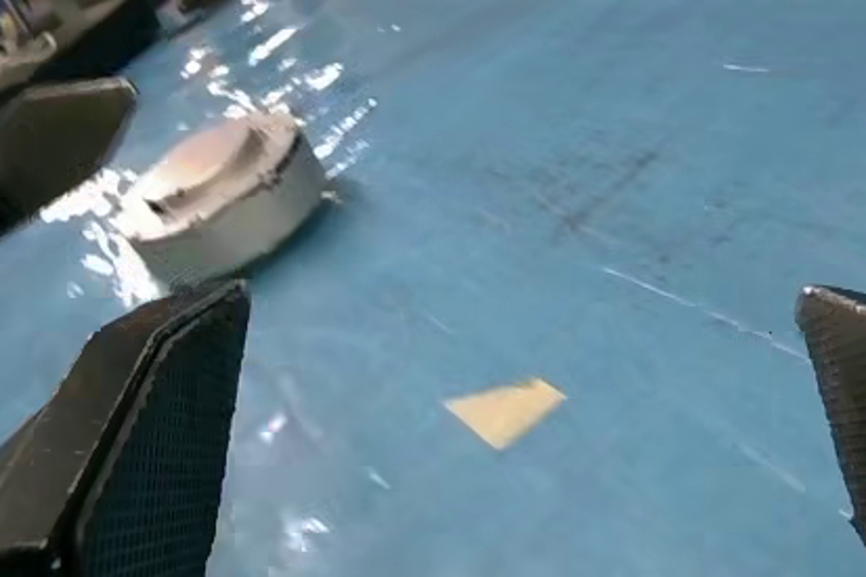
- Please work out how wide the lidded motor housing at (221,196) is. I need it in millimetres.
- approx. 88 mm
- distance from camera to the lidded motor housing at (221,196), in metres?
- approx. 0.35 m
